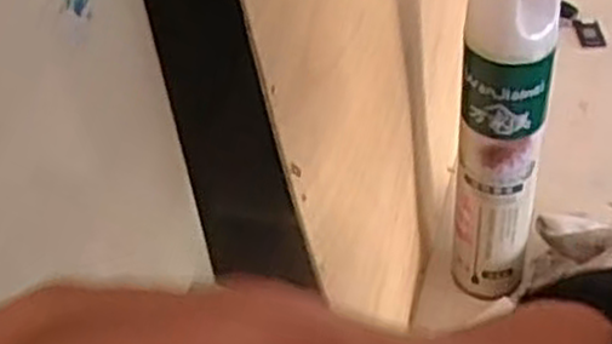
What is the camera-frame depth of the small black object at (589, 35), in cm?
109.8
